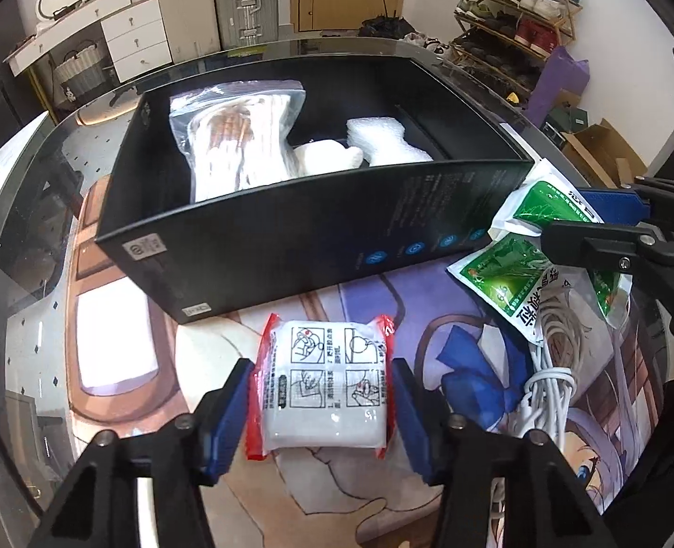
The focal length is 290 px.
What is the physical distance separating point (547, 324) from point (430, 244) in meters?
0.092

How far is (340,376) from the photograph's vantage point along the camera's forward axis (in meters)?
0.103

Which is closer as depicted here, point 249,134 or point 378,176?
point 378,176

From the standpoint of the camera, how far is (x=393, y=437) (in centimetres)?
11.4

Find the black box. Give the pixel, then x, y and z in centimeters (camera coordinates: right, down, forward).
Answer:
(278, 231), at (-2.0, -1.5, 9.8)

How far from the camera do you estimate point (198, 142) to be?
0.119 metres

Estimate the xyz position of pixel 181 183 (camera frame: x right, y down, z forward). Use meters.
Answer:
(-0.097, -0.058, 0.157)

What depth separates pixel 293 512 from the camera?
3.68 inches

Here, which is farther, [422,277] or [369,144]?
[369,144]

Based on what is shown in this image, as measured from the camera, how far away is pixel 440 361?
0.439 ft

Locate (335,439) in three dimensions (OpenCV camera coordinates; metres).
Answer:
(0.000, 0.060, 0.093)

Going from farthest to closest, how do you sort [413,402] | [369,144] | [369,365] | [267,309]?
[369,144], [267,309], [369,365], [413,402]

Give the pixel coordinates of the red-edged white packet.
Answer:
(325,387)

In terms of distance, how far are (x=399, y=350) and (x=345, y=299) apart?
0.037 m

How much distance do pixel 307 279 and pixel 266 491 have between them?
10.0cm

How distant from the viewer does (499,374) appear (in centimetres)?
13.2

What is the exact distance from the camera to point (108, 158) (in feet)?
2.697

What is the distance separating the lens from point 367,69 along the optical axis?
15.8 cm

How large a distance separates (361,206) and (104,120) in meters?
1.643
